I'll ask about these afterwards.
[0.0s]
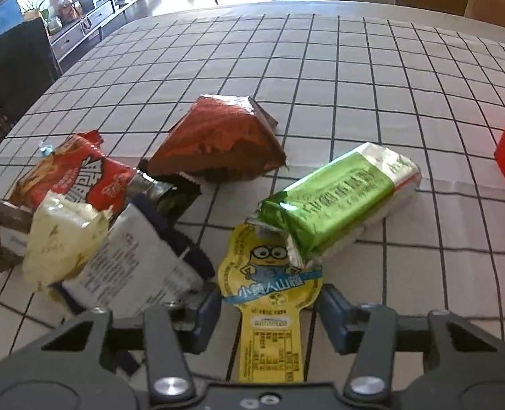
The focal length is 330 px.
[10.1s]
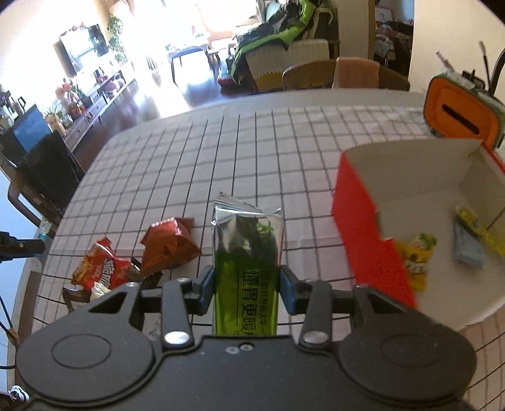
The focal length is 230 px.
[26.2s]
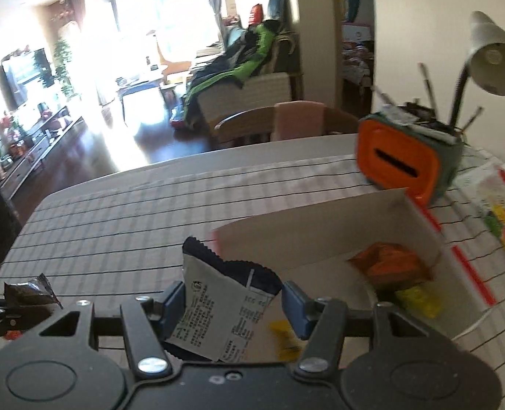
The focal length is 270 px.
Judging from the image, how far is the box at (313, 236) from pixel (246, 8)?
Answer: 3.856 m
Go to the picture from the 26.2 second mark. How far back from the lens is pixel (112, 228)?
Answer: 0.500 m
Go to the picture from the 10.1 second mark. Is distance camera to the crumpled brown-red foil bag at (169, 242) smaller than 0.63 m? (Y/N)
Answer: Y
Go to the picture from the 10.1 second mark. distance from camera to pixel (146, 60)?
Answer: 3.414 m
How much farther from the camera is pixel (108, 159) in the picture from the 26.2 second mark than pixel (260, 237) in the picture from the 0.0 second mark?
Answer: 2.379 m
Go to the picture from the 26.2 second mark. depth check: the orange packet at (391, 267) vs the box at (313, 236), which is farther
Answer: the box
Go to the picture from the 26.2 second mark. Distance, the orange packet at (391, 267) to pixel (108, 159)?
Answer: 2.872 m
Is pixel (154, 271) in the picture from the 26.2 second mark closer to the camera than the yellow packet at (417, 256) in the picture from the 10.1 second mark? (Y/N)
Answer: N
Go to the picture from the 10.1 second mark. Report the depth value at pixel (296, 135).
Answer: 0.436 m
